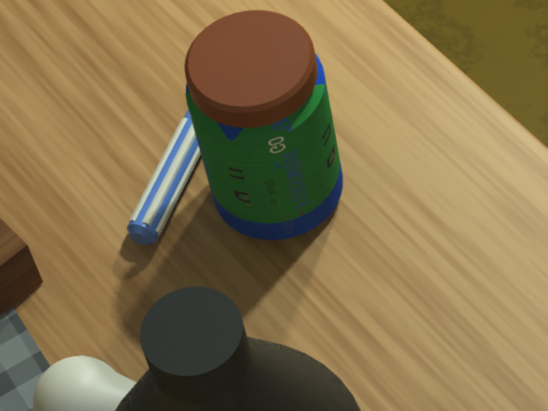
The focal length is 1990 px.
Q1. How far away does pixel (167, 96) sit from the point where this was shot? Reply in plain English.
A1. Along the camera's viewing axis, pixel (167, 96) is 102.5 centimeters out.

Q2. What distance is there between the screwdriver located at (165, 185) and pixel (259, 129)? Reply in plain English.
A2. The distance of the screwdriver located at (165, 185) from pixel (259, 129) is about 9.6 centimeters.

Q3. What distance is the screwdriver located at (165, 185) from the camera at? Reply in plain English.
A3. The distance from the camera to the screwdriver located at (165, 185) is 97.2 centimeters.

